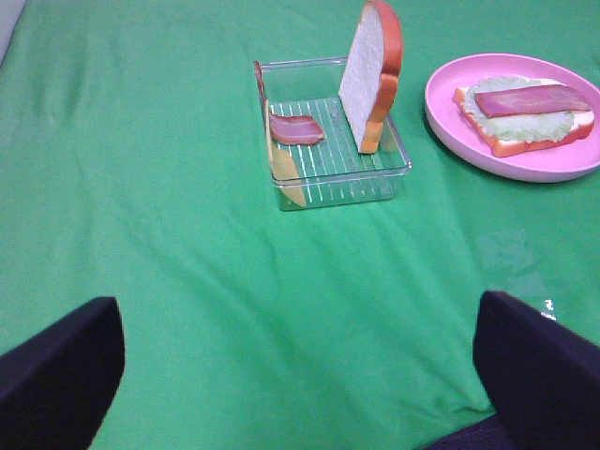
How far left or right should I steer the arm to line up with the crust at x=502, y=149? right by 223 millimetres
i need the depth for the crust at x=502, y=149 495 millimetres
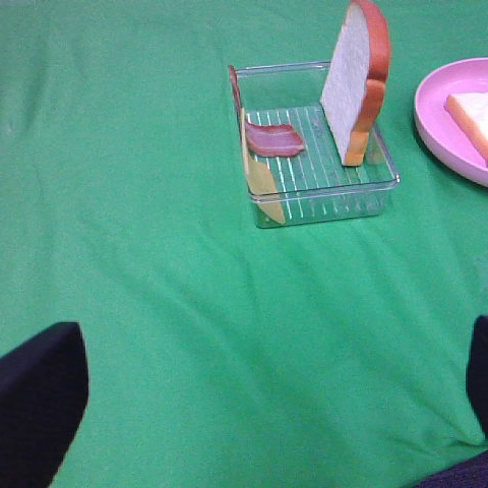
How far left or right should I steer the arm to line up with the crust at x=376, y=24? right by 91 millimetres
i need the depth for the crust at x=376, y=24 433 millimetres
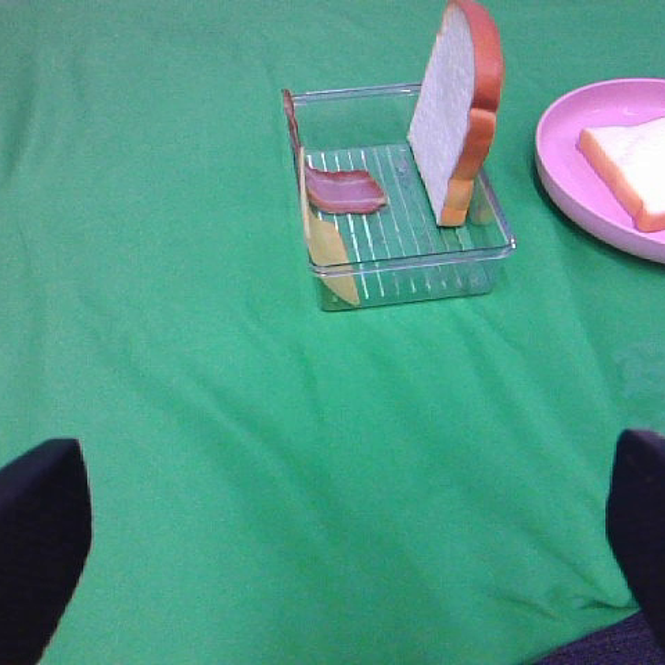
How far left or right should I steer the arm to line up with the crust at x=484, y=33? right by 91 millimetres
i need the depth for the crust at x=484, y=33 434 millimetres
